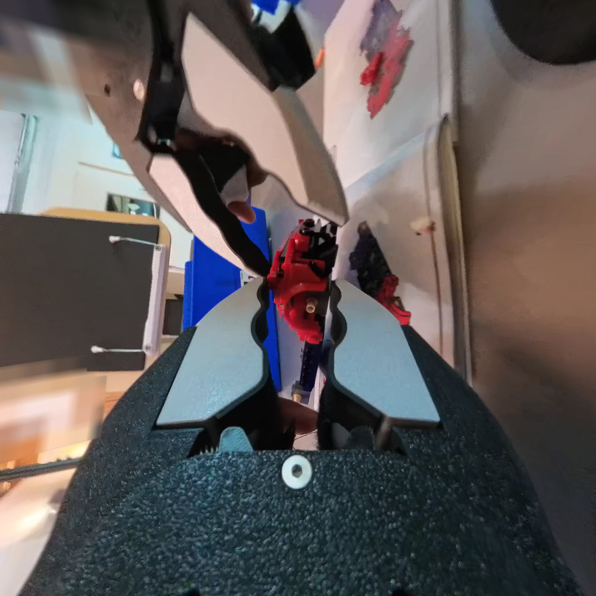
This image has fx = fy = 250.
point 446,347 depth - 0.119 m
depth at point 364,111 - 0.190 m
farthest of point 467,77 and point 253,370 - Point 467,77
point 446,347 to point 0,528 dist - 5.968 m
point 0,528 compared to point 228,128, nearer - Point 228,128
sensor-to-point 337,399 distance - 0.071 m
